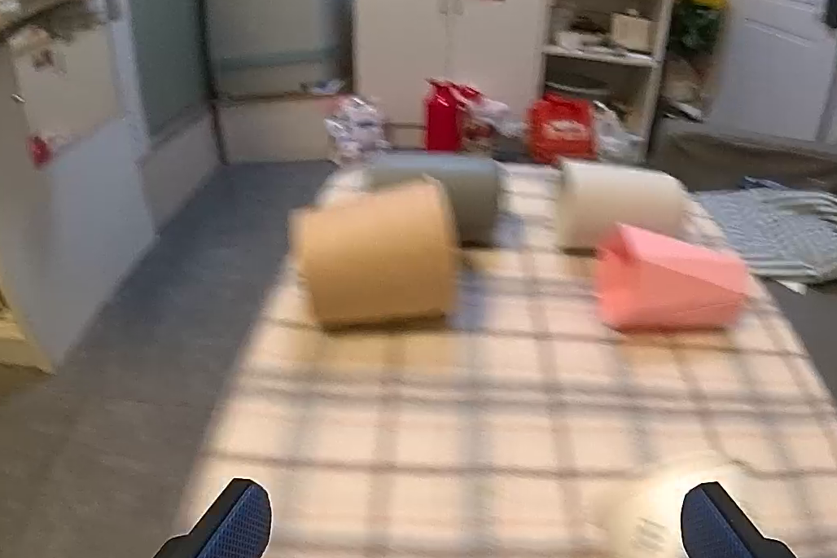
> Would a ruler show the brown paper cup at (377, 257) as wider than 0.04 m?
yes
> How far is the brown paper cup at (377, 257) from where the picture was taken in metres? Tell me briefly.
In camera coordinates, the brown paper cup at (377, 257) has a depth of 0.275 m.
